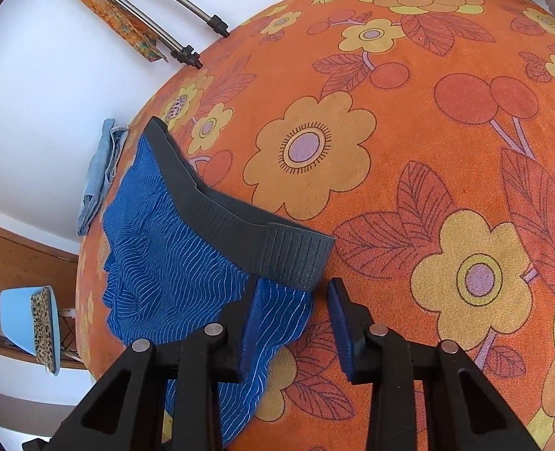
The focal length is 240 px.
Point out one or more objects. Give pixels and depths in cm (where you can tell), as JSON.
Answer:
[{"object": "orange flowered cloth", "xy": [409, 170], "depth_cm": 12.1}, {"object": "blue chair", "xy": [31, 320]}, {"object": "dark grey waistband", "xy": [228, 218], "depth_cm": 17.4}]

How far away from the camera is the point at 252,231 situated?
0.157 meters

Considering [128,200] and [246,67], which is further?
[128,200]

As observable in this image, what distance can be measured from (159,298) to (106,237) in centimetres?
27.7

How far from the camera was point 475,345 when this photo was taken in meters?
0.077

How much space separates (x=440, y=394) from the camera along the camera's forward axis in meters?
0.047

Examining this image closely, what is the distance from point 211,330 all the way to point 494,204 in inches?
5.67

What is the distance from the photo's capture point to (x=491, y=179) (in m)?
0.092

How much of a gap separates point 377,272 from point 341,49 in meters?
0.202

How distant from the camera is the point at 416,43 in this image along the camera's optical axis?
13.9cm

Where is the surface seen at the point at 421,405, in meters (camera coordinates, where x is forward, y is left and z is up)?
(0.081, -0.070, -0.092)

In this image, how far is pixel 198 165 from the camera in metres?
0.236

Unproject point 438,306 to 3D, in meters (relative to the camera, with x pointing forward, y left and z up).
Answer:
(0.094, -0.077, -0.040)

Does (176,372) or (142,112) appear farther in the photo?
(142,112)

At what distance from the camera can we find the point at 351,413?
0.098 m

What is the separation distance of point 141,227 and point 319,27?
0.315 meters

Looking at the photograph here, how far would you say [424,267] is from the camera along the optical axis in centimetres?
10.4

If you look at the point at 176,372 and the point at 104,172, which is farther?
the point at 104,172
